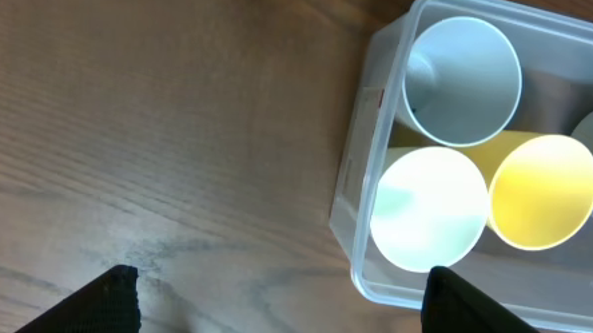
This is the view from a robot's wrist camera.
Someone faces the lens and wants the white cup @ (433, 202). Starting from the yellow cup @ (540, 169), which way should they reach, their right or left? Format: JSON
Answer:
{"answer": "right"}
Would the test x > width / 2 evaluate to true for the yellow cup @ (540, 169)? Format: JSON
Answer:
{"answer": "yes"}
